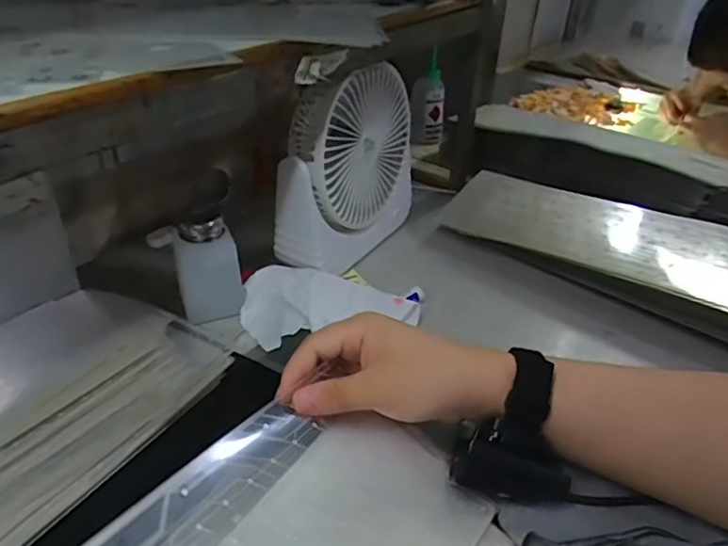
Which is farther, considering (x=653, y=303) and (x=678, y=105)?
(x=678, y=105)

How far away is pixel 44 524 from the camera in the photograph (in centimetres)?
34.4

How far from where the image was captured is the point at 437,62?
87.6cm

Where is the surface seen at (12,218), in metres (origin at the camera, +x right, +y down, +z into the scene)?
(-0.278, -0.043, 0.444)

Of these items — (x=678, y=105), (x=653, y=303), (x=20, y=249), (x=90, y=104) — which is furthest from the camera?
(x=678, y=105)

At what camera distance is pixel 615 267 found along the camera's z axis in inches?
21.61

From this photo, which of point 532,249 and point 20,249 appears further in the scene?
point 532,249

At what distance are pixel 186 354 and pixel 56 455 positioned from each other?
0.405 ft

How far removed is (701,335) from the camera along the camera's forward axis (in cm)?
51.6

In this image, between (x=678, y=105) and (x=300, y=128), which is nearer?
(x=300, y=128)

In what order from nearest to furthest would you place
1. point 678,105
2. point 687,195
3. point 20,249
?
point 20,249
point 687,195
point 678,105

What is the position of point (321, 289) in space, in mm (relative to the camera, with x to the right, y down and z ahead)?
(-40, 16, 530)

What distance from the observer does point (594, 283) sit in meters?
0.569

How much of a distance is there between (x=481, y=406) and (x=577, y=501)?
9.1cm

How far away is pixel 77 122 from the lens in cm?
28.7

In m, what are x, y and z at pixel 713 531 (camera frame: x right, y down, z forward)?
(0.222, 0.165, 0.357)

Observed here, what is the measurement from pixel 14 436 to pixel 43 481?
0.036 m

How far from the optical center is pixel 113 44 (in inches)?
13.78

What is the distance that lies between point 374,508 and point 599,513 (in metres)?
0.148

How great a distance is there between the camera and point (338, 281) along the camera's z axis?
0.541m

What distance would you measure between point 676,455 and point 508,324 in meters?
0.247

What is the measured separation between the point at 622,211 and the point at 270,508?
498 millimetres

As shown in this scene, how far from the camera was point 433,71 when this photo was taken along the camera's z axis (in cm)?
89.1
